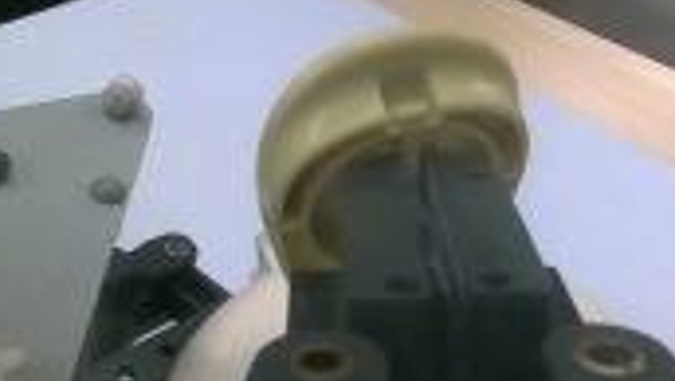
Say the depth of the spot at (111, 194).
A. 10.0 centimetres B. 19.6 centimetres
A. 10.0 centimetres

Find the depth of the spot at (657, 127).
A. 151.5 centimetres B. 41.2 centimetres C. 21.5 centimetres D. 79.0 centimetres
B. 41.2 centimetres

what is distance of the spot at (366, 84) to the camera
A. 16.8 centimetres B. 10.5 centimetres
B. 10.5 centimetres

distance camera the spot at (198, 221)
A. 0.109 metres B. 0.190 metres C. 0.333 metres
C. 0.333 metres

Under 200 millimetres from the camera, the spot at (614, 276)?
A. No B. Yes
A. No

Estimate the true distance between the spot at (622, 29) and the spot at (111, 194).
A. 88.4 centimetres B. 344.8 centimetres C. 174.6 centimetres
C. 174.6 centimetres

